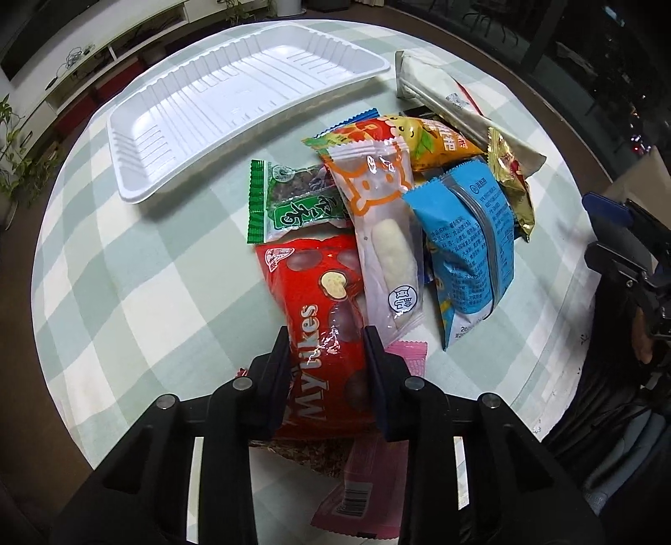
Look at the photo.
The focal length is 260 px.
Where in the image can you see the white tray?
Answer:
<230, 93>
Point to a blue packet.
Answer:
<466, 235>
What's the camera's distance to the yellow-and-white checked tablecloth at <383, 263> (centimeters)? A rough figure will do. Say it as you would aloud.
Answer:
not found
